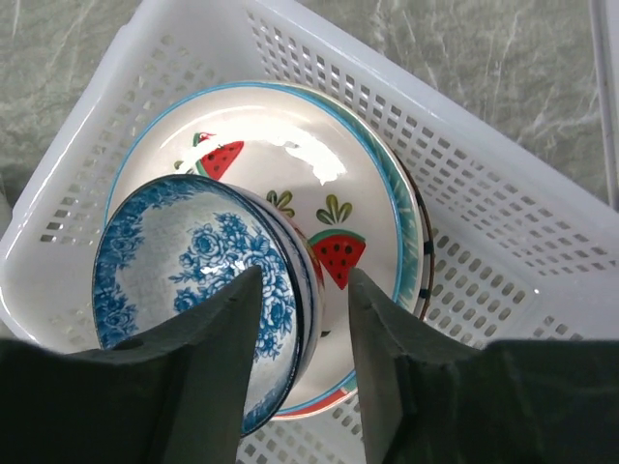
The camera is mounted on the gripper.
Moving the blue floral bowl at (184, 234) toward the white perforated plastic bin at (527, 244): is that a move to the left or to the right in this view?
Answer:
Right
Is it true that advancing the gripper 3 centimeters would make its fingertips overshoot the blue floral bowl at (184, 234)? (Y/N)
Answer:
N
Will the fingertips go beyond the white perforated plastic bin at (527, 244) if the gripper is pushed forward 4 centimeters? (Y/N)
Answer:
N
